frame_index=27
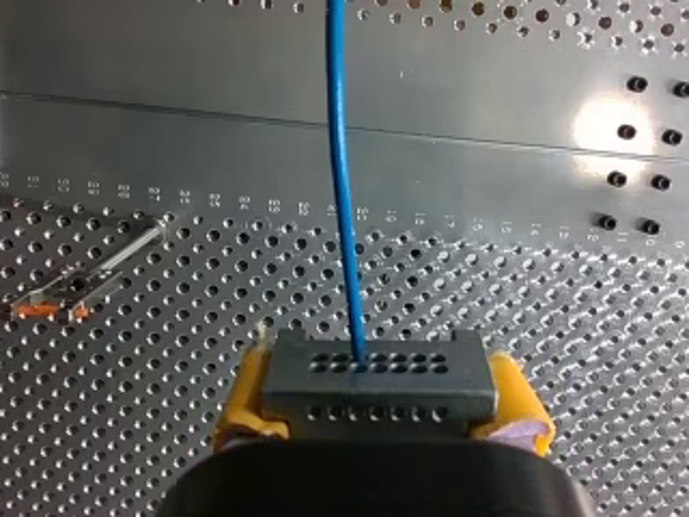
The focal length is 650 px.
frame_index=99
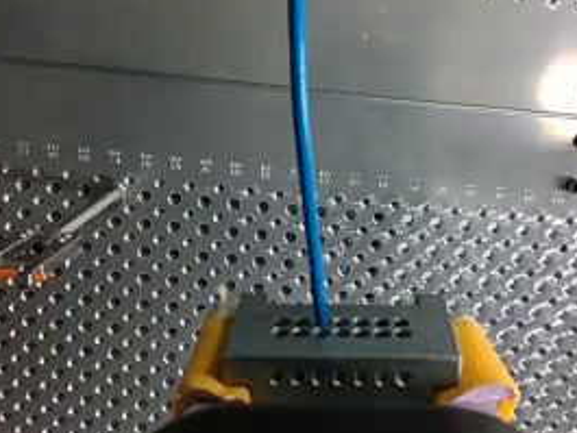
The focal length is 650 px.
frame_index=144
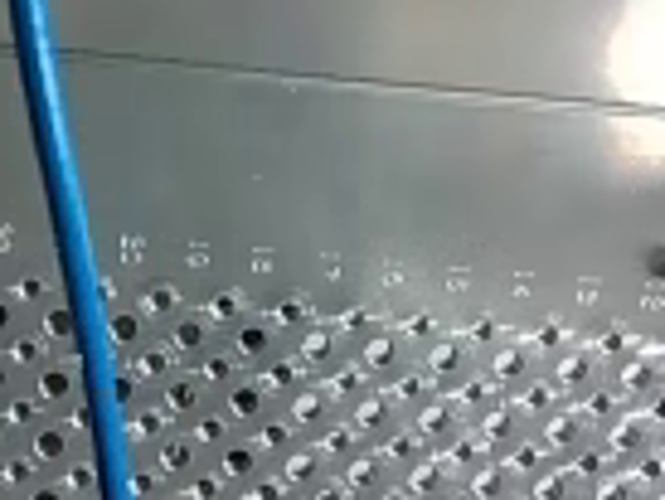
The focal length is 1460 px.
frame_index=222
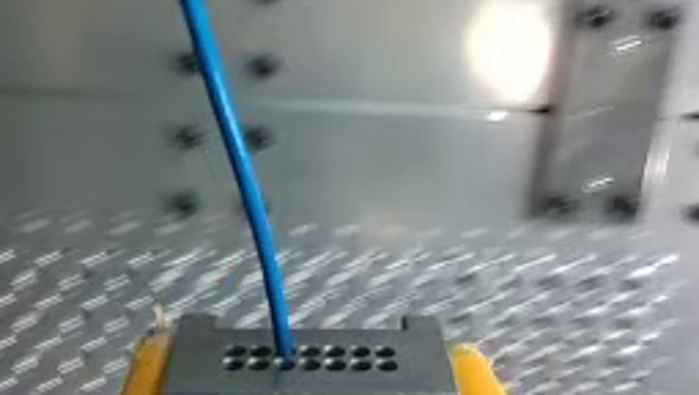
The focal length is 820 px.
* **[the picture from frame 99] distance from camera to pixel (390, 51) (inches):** 16.4
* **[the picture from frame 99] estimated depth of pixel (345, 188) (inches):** 17.4
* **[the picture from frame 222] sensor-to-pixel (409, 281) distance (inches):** 15.2
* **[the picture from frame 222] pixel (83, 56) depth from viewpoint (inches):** 13.4
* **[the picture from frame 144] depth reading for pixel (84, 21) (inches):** 16.7
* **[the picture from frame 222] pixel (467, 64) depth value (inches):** 14.4
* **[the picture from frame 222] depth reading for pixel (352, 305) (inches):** 15.2
